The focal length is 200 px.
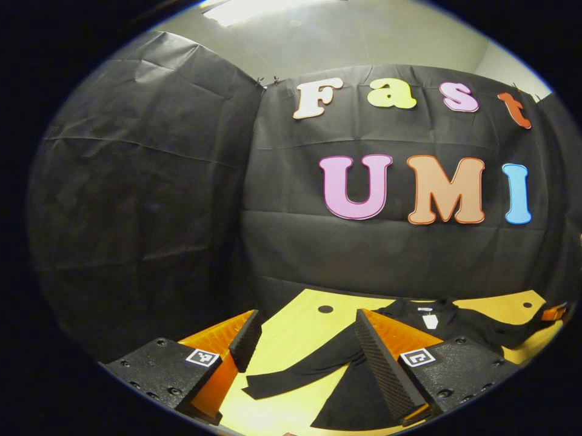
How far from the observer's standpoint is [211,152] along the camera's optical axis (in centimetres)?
75.1

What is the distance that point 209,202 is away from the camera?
2.507ft

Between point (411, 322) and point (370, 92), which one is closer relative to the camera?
point (411, 322)

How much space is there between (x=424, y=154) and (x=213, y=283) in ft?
3.526

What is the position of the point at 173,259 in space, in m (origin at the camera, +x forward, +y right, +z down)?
(0.579, -0.425, 0.164)

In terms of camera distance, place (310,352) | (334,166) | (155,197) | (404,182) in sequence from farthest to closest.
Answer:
1. (334,166)
2. (404,182)
3. (155,197)
4. (310,352)

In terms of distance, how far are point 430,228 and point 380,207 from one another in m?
0.221

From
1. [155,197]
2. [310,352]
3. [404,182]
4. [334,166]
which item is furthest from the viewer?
[334,166]

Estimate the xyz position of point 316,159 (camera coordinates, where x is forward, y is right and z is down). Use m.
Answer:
(0.836, 0.111, -0.304)

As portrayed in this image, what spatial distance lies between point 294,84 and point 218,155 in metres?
0.743

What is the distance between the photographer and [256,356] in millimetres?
337

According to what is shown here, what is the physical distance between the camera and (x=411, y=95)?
0.583 meters

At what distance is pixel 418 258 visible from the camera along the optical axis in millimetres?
599

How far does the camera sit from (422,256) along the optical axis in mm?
590

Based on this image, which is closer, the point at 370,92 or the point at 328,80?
the point at 370,92

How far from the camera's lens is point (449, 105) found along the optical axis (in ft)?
1.557

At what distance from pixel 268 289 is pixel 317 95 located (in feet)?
4.015

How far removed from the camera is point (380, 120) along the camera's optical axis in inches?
26.87

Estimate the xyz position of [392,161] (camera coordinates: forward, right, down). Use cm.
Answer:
(64.8, 39.3, -25.7)

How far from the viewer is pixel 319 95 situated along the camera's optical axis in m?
0.859

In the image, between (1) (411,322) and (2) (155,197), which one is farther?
(2) (155,197)

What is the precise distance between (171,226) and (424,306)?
0.935 m

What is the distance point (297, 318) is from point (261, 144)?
38.62 inches
